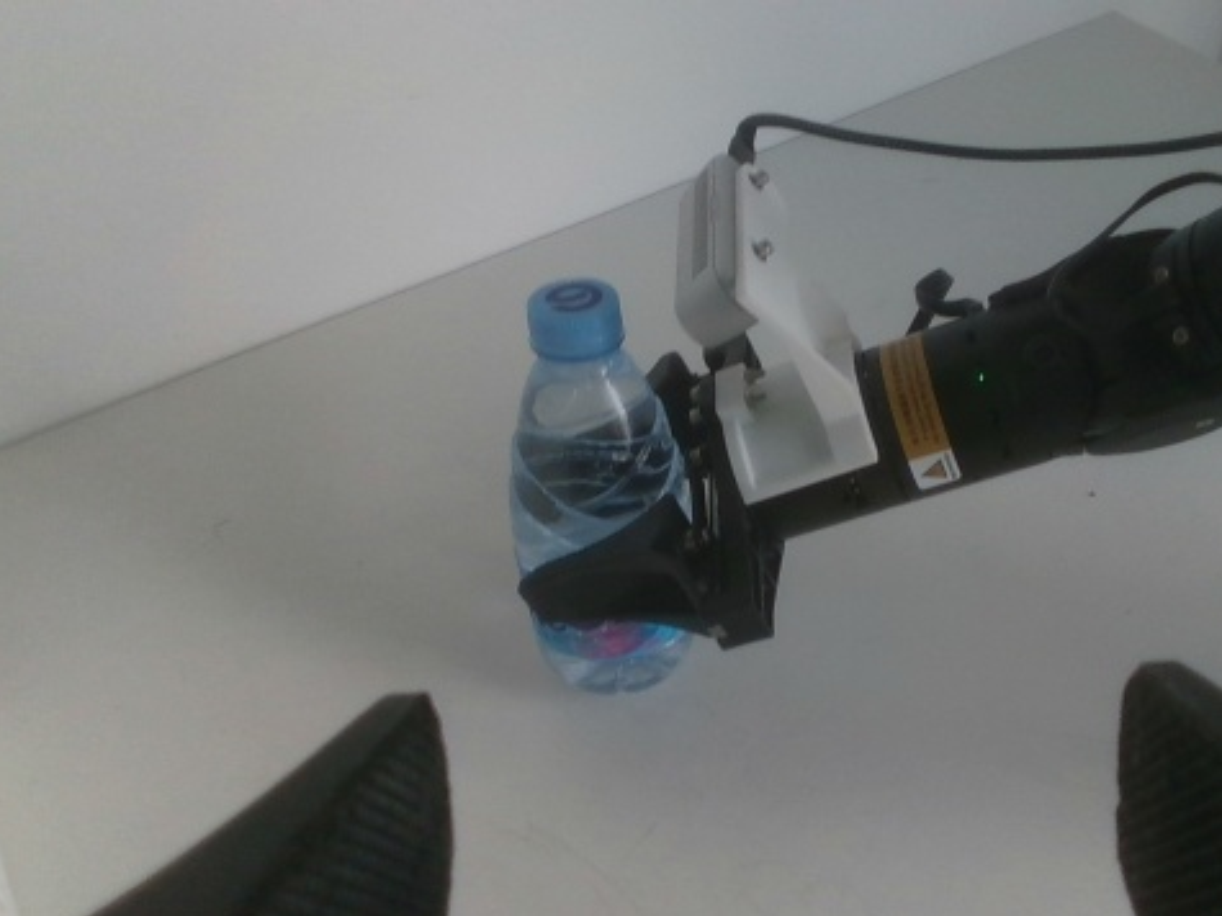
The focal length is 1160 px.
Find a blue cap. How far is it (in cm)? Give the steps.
Position in the image: (572, 304)
Endpoints: (531, 325), (618, 314)
Span in pixels = √((618 - 531)² + (325 - 314)²) = 88 px
Physical span ≈ 2.9 cm
Distance = focal length · physical span / span in pixels = 1160 · 2.9 / 88 = 38.2 cm
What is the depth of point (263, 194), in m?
0.596
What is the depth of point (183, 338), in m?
0.622
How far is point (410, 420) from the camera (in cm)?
61.7
